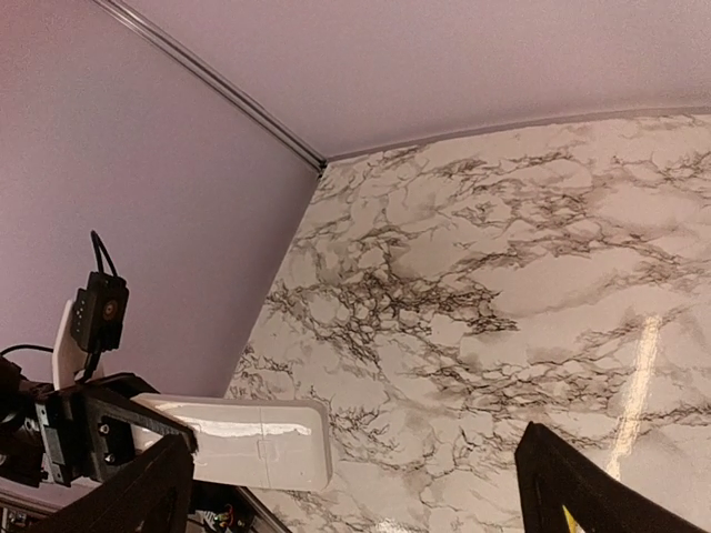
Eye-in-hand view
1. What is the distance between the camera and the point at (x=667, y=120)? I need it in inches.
It's roughly 14.2 in from the lens.
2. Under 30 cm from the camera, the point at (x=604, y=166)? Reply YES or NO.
NO
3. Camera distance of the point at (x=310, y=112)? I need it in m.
Looks like 0.796 m.
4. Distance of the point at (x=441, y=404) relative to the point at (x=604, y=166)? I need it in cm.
About 37.4 cm.
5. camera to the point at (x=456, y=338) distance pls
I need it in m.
Estimated at 0.466 m.
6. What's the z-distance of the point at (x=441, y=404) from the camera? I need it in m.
Its depth is about 0.436 m.
